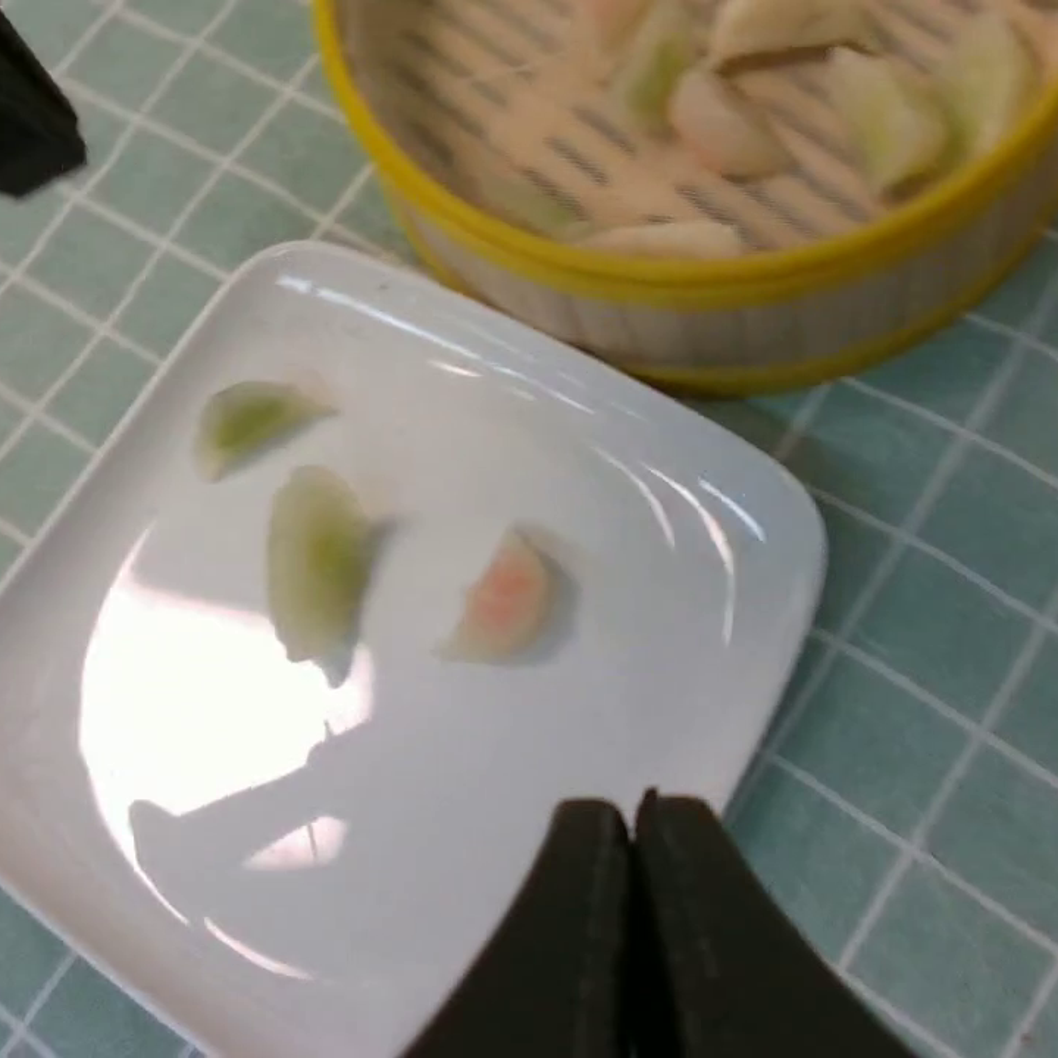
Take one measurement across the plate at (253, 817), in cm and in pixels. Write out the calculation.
Real span ≈ 23.8 cm
Edges: (138, 998), (604, 367)
Apparent span = sqrt((604 - 138)^2 + (998 - 367)^2) = 784 px
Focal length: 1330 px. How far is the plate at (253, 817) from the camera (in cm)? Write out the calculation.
Distance from the camera = focal length * real span / apparent span = 1330 * 23.8 / 784 = 40.4 cm
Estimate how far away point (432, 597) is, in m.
0.43
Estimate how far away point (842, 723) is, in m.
0.40
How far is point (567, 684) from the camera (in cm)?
41.1
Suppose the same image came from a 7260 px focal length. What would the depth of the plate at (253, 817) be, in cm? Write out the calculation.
Distance from the camera = focal length * real span / apparent span = 7260 * 23.8 / 784 = 220.4 cm
